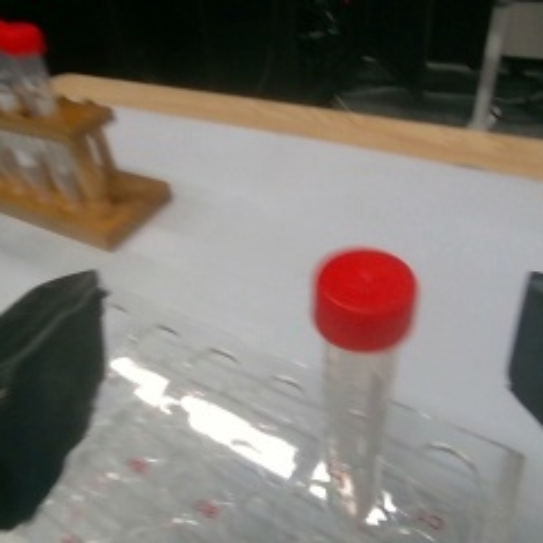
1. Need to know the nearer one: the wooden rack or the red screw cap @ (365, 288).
the red screw cap
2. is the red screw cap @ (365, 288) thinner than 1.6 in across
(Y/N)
Y
